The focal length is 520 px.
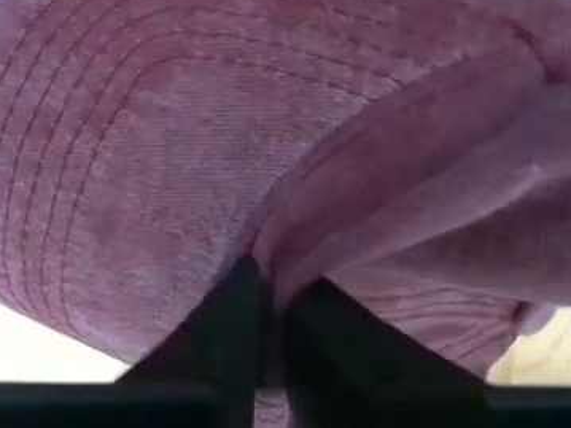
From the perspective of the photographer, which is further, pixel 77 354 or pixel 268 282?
pixel 77 354

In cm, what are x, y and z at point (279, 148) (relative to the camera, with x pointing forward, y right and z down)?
(10.7, -0.2, -1.4)

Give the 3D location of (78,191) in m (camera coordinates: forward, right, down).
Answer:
(0.117, -0.049, -0.005)

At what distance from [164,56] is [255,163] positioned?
0.030 m

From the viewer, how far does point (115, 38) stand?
10.8 cm

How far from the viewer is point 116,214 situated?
0.117 metres

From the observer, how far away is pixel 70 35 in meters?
0.108

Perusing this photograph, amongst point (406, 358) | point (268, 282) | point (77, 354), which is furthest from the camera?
point (77, 354)

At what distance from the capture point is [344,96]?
10.5 centimetres

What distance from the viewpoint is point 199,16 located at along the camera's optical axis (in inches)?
4.18

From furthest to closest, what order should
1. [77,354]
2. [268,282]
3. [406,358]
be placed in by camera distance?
[77,354] → [268,282] → [406,358]

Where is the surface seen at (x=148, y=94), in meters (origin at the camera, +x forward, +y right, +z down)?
(0.110, -0.030, -0.026)

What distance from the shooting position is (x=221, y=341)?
0.225 ft

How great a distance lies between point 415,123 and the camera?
10.3cm

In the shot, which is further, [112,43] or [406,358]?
[112,43]

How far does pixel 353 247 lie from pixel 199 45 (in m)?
0.053

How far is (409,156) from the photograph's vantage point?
102 millimetres

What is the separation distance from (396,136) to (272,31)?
0.033 metres

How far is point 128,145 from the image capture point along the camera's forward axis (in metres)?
0.113

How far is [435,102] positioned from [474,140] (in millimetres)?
10

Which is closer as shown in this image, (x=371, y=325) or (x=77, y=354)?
(x=371, y=325)

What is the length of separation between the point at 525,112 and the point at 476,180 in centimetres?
1.7

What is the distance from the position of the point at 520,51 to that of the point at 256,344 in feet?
0.250
